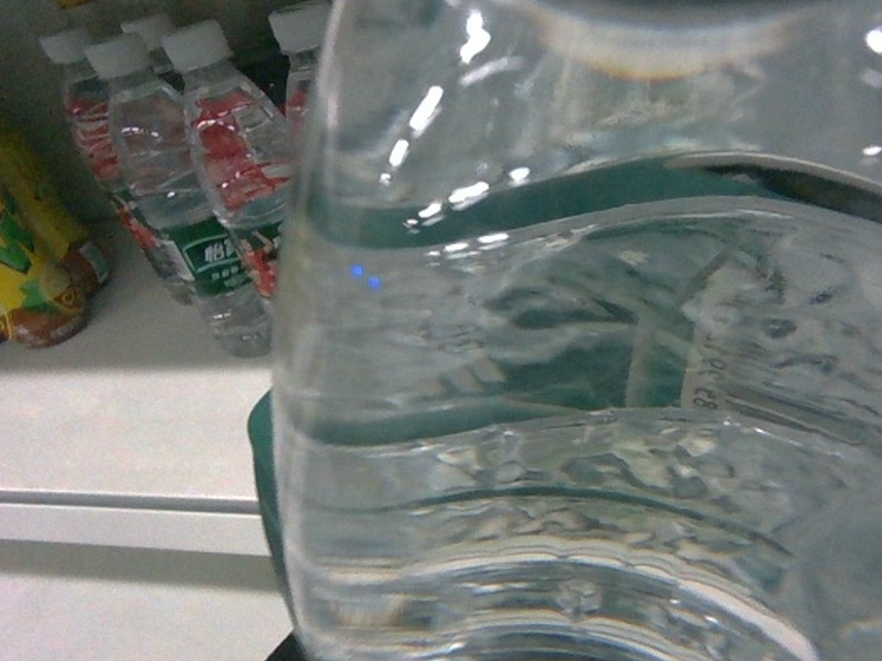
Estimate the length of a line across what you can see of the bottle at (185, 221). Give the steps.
True span ≈ 21.7 cm
Edge pixels: (113, 39), (238, 354)
Apparent span = √((238 - 113)² + (354 - 39)²) = 339 px
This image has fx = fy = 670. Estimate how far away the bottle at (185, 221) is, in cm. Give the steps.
Distance from the camera = focal length · true span / apparent span = 670 · 21.7 / 339 = 42.9 cm
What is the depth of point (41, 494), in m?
0.43
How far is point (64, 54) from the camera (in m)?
0.46
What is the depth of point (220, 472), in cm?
40.5
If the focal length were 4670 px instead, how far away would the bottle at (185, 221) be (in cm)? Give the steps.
Distance from the camera = focal length · true span / apparent span = 4670 · 21.7 / 339 = 298.9 cm
